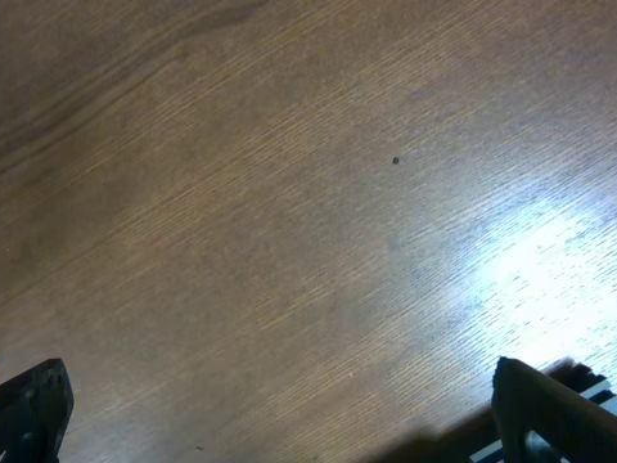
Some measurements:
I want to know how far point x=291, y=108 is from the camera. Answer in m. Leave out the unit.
0.275
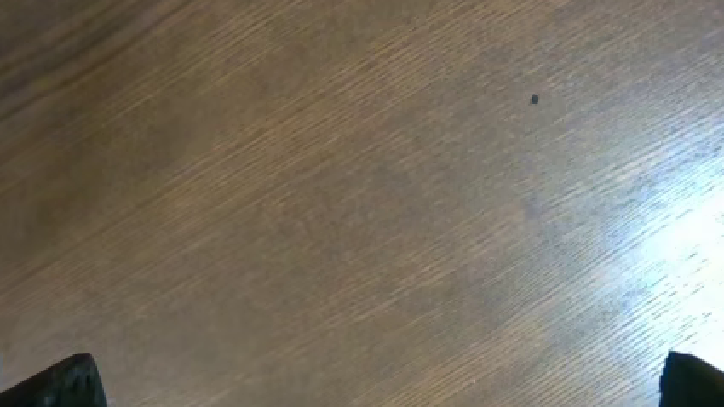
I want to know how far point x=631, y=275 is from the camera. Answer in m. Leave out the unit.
0.283
